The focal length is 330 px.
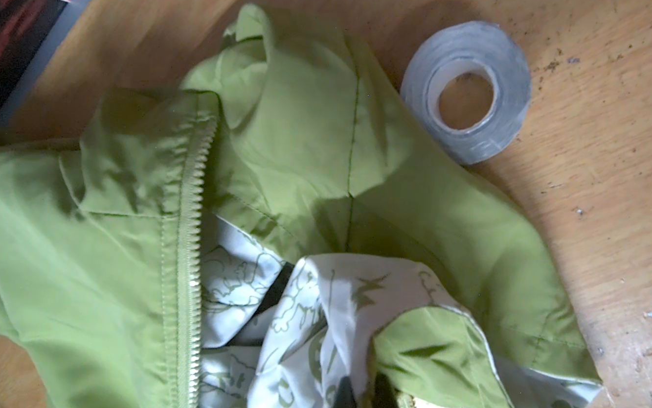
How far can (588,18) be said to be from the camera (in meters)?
0.130

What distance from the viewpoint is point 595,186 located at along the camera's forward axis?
0.137m

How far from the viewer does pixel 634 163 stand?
0.130 m

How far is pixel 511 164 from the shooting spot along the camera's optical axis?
0.152 m

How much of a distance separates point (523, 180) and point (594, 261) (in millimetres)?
48

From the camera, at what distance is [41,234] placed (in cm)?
18.0

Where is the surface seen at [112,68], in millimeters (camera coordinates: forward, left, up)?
(269, 160, 96)

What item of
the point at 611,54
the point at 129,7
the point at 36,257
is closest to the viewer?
the point at 611,54

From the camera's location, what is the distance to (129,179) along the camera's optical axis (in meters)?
0.162

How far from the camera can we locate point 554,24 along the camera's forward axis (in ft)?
0.447

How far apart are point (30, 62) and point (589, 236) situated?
0.470 metres

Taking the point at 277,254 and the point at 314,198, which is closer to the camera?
the point at 314,198

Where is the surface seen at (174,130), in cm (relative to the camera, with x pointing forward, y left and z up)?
(16.3, 7.0, 3.2)

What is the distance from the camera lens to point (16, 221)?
0.617 feet

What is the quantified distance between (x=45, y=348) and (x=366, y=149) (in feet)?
0.838

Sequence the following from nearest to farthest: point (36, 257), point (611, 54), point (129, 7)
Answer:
point (611, 54), point (36, 257), point (129, 7)

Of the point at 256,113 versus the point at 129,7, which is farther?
the point at 129,7

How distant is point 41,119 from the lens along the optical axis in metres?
0.320

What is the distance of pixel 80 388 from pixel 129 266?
14.2 cm

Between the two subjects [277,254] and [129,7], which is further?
[129,7]

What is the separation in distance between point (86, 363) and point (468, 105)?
0.292m

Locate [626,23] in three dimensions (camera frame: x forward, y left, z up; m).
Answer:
(0.124, -0.126, 0.071)

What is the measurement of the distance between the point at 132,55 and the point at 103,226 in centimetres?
14.9
